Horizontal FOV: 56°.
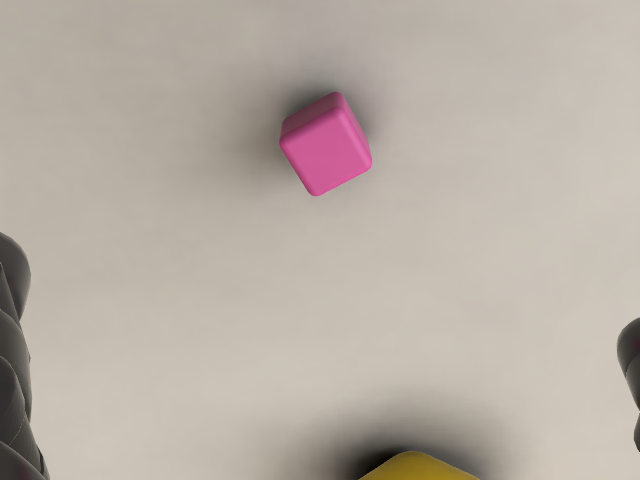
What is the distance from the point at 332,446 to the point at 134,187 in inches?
7.50

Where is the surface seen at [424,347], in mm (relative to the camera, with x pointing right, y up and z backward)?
(56, -57, -325)

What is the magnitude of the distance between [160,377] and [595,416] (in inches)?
9.75

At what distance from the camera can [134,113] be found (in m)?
0.263

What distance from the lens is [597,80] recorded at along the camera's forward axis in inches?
10.14

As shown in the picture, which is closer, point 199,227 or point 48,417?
point 199,227

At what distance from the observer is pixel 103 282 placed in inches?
11.97

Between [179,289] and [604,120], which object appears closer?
[604,120]

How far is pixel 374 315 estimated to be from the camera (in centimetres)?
31.4

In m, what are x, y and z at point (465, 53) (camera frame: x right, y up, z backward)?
(0.060, 0.077, -0.252)

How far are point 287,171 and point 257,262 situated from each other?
51 millimetres

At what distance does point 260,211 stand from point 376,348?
100mm

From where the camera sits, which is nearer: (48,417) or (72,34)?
(72,34)

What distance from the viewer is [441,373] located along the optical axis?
333 millimetres

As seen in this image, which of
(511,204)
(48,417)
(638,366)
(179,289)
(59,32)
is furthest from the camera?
(48,417)

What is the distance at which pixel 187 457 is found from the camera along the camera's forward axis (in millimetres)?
363

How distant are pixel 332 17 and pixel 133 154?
0.348ft

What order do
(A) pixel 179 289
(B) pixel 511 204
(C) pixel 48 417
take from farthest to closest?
(C) pixel 48 417
(A) pixel 179 289
(B) pixel 511 204

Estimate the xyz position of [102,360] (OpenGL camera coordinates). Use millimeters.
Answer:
(-117, -65, -327)

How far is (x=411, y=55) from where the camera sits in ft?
0.828

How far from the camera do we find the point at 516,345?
324 millimetres

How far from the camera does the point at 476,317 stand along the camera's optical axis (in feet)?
1.035

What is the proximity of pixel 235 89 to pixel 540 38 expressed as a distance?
0.128 metres
